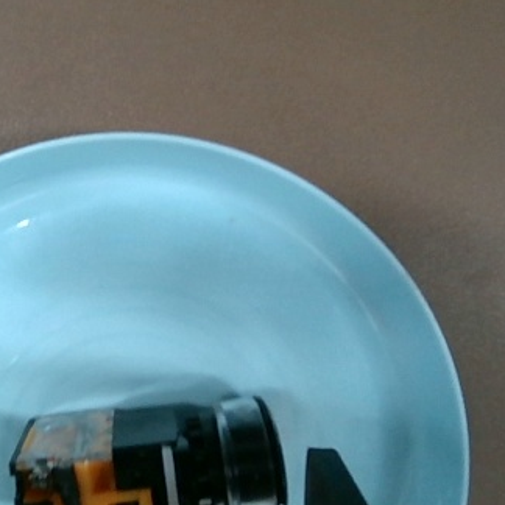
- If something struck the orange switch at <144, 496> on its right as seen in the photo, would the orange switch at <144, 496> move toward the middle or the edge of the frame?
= the edge
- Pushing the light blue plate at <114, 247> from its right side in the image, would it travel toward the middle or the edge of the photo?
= the edge
